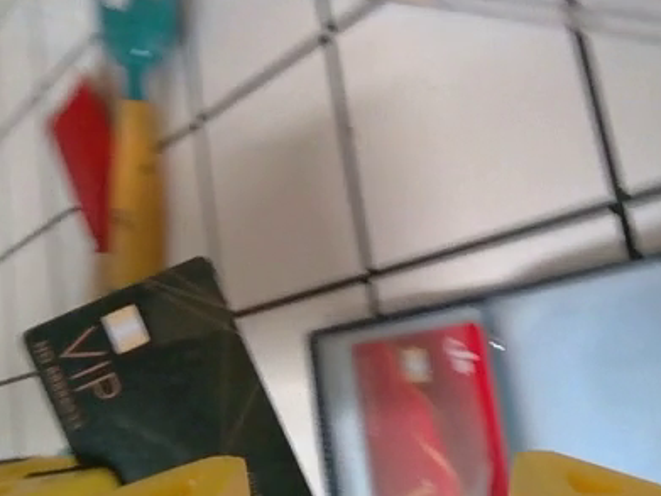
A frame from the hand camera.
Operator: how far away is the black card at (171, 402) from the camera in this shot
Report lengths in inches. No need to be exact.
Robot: It's 7 inches away.
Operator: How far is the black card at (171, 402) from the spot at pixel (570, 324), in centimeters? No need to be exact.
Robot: They're about 11 centimeters apart.
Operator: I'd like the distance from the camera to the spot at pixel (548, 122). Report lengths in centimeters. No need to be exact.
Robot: It's roughly 20 centimeters from the lens.
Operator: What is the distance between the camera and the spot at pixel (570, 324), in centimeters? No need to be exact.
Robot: Maybe 18 centimeters.
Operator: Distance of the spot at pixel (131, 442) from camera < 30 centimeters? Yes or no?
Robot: Yes.
